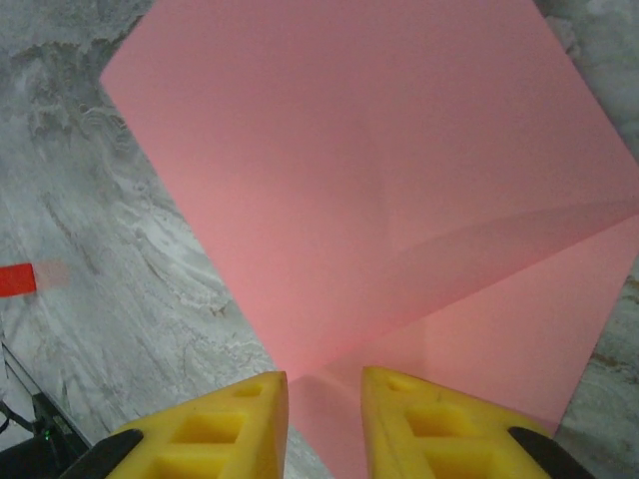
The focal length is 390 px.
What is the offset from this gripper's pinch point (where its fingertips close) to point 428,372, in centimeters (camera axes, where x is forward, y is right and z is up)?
(0.6, 2.6, 0.2)

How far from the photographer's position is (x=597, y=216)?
0.076 m

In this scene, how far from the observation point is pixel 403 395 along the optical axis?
2.95 inches

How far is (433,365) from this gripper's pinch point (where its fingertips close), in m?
0.028

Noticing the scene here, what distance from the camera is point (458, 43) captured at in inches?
3.28

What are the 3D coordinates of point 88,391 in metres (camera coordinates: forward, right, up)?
(0.332, -0.200, -0.130)

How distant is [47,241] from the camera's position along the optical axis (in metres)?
0.342

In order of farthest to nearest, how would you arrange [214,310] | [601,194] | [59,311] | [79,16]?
[59,311]
[79,16]
[214,310]
[601,194]

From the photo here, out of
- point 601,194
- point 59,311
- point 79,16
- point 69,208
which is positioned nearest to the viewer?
point 601,194

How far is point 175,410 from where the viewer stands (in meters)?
0.072

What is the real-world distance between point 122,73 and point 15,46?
0.998ft

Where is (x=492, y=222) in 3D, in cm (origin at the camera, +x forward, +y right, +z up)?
(8.6, 3.8, 0.4)

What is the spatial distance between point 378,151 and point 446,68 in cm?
2.3

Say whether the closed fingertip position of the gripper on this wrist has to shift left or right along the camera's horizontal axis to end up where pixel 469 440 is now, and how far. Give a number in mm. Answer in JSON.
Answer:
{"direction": "right", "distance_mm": 22}

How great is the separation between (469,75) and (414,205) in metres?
0.030

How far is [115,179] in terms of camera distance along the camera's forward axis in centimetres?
22.5

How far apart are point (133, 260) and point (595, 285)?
221 millimetres

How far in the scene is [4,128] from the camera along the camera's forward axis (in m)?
0.384

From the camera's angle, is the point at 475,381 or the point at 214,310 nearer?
the point at 475,381

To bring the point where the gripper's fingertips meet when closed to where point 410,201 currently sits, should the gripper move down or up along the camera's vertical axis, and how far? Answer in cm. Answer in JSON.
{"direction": "up", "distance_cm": 4.5}

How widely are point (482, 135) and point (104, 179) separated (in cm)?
22.6

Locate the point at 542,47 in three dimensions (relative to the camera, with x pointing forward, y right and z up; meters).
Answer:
(0.077, 0.044, 0.038)

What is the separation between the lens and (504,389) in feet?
0.299

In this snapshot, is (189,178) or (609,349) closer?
(609,349)

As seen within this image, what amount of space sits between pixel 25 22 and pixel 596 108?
0.374 m

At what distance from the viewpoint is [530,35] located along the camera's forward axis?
0.078 meters
